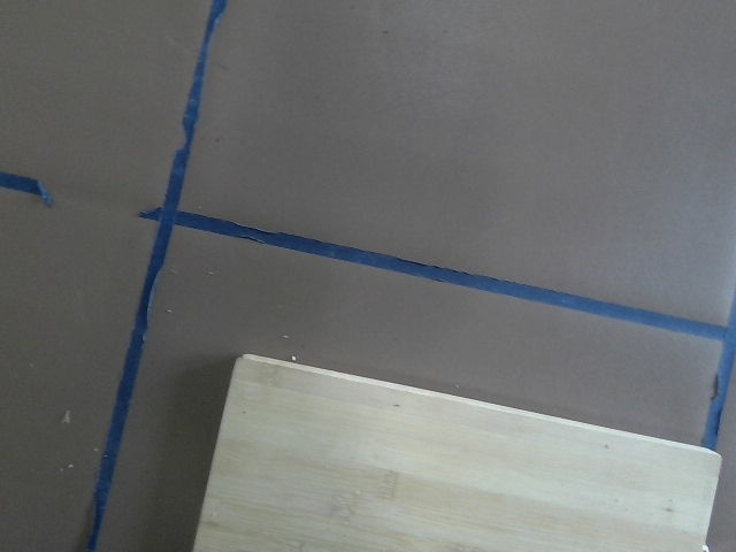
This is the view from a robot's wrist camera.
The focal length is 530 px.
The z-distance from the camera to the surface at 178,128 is 365 mm.
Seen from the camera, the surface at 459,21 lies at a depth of 374 mm.
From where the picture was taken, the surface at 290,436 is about 348 mm away.
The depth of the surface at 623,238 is 375 mm.
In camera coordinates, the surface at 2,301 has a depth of 358 mm.
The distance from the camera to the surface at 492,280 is 371 mm.
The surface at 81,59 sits 363 mm from the camera.
